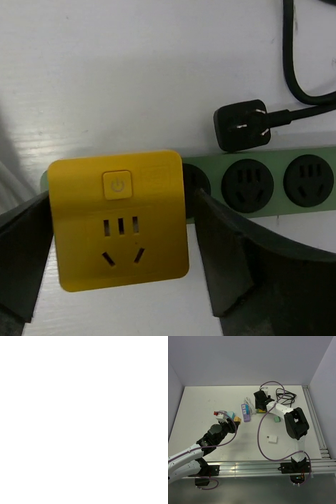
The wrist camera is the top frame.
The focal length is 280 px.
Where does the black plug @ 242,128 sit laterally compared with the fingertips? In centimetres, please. 8.2 centimetres right.
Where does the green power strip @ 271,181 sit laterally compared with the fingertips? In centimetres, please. 9.8 centimetres right.
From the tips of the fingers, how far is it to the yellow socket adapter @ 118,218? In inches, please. Approx. 1.1 inches.
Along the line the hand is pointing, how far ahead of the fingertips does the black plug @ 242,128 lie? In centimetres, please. Approx. 6.6 centimetres.
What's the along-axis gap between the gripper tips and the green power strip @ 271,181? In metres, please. Approx. 0.031 metres.
